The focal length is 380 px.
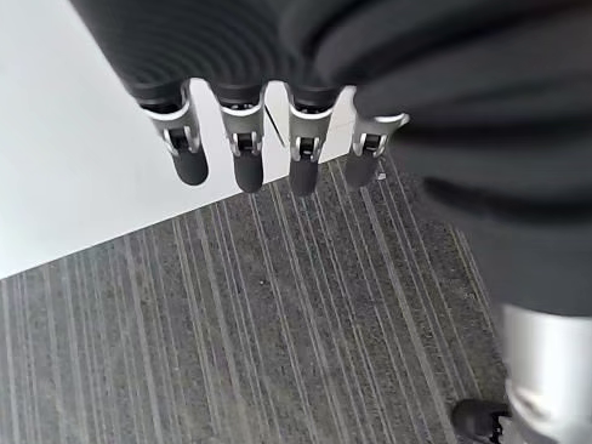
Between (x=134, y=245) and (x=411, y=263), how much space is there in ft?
1.700

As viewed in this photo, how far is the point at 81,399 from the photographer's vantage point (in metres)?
0.674

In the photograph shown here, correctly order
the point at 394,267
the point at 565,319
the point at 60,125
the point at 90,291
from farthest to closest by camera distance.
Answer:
1. the point at 90,291
2. the point at 394,267
3. the point at 60,125
4. the point at 565,319

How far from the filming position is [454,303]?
0.562 meters

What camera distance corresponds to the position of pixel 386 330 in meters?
0.579

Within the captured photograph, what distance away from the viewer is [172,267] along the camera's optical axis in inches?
27.71

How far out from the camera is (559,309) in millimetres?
99

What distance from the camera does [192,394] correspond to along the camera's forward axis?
0.625 m

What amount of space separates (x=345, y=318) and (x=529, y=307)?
0.515 meters

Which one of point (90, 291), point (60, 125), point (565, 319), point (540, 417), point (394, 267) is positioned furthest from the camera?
point (90, 291)

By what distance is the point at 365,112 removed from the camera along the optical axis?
0.079 m

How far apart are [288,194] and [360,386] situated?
1.149ft

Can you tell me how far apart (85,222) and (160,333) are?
27.1cm

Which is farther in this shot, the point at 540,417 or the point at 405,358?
the point at 405,358

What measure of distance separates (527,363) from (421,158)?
92 millimetres

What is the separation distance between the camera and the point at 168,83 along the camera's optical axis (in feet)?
0.324

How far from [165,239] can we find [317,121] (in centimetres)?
63.5

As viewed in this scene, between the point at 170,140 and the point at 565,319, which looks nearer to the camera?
the point at 565,319

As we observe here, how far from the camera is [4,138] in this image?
19.97 inches

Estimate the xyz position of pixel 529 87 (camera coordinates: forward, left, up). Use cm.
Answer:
(5.5, -3.3, 1.9)

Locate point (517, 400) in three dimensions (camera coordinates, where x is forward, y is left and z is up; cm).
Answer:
(14.1, -8.8, -7.1)

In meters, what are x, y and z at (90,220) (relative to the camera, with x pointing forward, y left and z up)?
(0.747, 0.396, 0.001)

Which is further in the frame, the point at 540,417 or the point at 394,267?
the point at 394,267
